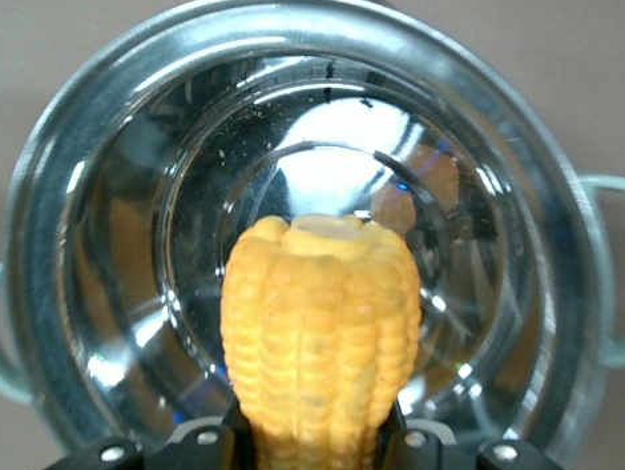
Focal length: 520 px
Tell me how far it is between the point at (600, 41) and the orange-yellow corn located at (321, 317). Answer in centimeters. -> It's about 24.3 cm.
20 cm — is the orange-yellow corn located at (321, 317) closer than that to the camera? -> Yes.
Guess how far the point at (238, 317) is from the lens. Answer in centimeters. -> 14.0 cm, roughly.
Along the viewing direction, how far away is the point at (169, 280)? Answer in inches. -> Approximately 12.5 in.
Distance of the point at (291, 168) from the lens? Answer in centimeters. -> Somewhere near 31.0 cm.
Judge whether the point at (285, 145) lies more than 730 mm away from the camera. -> No.
